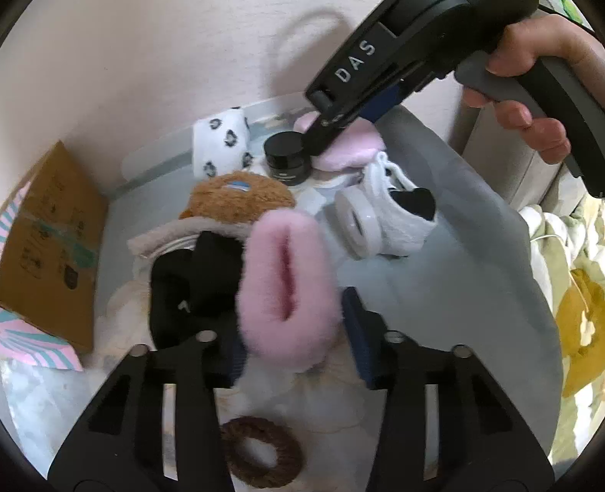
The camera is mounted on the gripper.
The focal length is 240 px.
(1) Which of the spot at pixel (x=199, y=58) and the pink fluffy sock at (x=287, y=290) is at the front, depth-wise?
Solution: The pink fluffy sock at (x=287, y=290).
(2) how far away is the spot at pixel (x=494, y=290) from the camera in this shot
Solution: Approx. 11.2 centimetres.
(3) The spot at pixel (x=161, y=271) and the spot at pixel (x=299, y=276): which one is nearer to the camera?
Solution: The spot at pixel (x=299, y=276).
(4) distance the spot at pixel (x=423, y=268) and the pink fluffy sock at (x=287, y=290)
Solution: Approx. 8.6 centimetres.
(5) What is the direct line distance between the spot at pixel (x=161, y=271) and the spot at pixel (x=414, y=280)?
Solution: Approx. 15.2 centimetres.
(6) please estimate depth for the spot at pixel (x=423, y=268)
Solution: Approx. 13.0 centimetres.
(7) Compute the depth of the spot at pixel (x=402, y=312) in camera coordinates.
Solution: Approx. 11.9 centimetres.
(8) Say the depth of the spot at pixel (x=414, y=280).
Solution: Approx. 12.7 centimetres.
